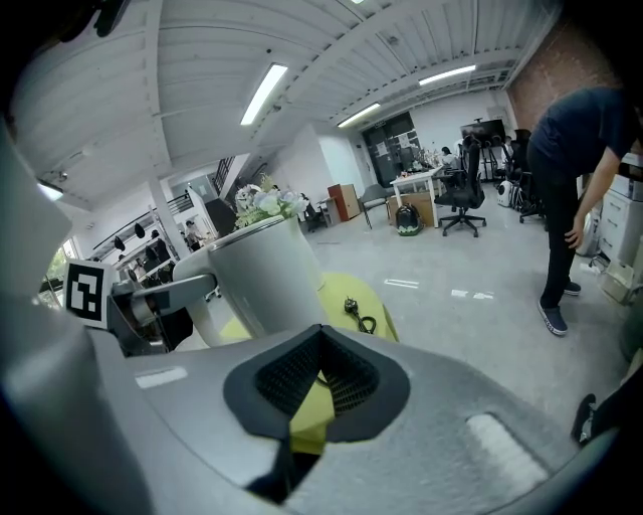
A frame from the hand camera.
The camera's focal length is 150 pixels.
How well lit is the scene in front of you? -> Brightly lit by ceiling lights
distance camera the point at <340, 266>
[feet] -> 6.4 ft.
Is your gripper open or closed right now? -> It looks at least partly open, with a gap between the dark fingers.
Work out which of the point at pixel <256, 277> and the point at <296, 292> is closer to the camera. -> The point at pixel <256, 277>.
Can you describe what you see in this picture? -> A wide fisheye view over a grey gripper shows a white container with pale flowers on a yellow-green surface, with a bright office behind it where a person in dark clothes is bending forward on the right.
